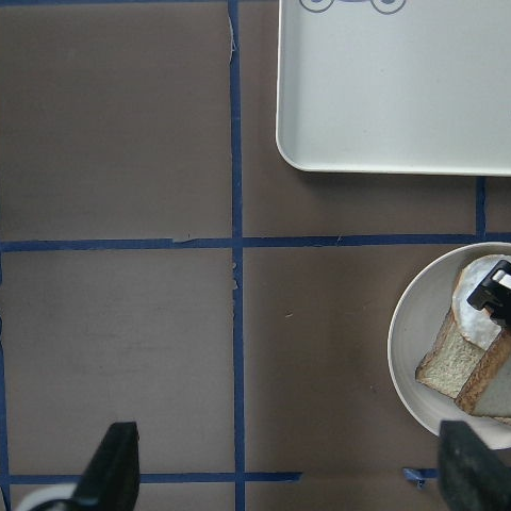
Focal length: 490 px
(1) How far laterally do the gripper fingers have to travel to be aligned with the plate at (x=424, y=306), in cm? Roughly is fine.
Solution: Right by 16 cm.
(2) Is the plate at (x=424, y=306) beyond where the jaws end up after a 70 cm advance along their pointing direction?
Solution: No.
